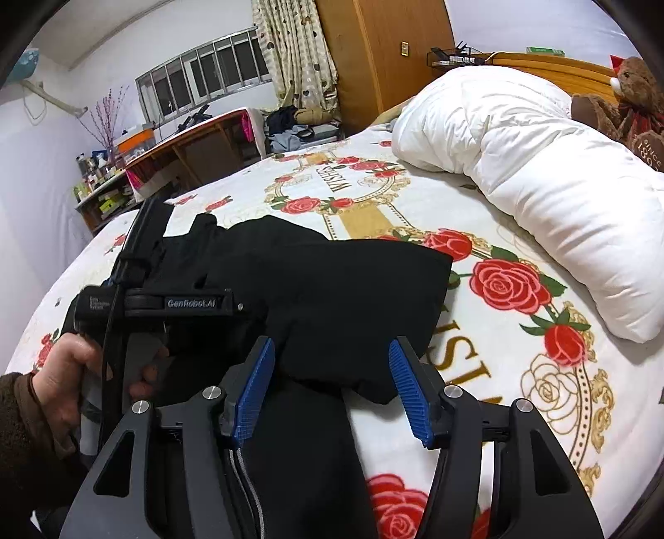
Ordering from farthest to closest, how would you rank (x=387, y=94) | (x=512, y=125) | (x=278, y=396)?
(x=387, y=94)
(x=512, y=125)
(x=278, y=396)

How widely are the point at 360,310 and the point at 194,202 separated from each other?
0.923m

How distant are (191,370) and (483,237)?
0.466 metres

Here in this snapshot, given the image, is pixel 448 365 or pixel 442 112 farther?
pixel 442 112

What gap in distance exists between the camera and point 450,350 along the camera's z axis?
0.789 feet

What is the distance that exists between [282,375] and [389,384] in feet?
0.313

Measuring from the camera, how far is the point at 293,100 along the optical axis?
152.9cm

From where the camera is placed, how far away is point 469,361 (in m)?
0.223

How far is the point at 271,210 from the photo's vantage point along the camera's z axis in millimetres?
607

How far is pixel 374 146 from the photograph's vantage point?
3.103 feet

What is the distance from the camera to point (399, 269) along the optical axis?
0.829 feet

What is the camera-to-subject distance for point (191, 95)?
1415mm

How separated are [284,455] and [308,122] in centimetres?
174.4

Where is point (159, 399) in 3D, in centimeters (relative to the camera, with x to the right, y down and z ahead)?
(-18.7, 13.2, 21.0)

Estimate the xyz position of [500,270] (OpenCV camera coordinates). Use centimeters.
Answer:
(24.5, -1.2, 30.8)

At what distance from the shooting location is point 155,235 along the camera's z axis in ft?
0.537

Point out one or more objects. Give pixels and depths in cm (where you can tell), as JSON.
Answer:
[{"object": "desk", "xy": [199, 141], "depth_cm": 142.8}, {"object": "rolled white duvet", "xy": [540, 158]}, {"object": "wardrobe", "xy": [382, 54]}, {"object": "brown teddy bear", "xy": [635, 95]}, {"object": "folded black garment", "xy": [353, 290], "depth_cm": 23.9}]

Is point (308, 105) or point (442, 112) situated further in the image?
point (308, 105)
